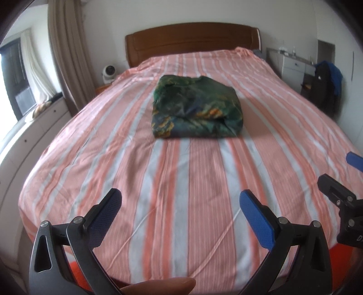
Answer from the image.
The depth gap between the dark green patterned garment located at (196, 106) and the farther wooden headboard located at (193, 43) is ninety-eight centimetres.
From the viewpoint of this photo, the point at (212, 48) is one hundred thirty-six centimetres away.
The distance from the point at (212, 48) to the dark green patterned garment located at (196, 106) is one hundred fifty-five centimetres.
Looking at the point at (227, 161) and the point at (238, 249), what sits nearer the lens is the point at (238, 249).
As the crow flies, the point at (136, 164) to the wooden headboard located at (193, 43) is one hundred seventy-one centimetres.
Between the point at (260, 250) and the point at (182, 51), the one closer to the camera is the point at (260, 250).
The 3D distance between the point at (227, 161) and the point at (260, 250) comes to twenty-one centimetres.
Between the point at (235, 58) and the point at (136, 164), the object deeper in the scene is the point at (235, 58).
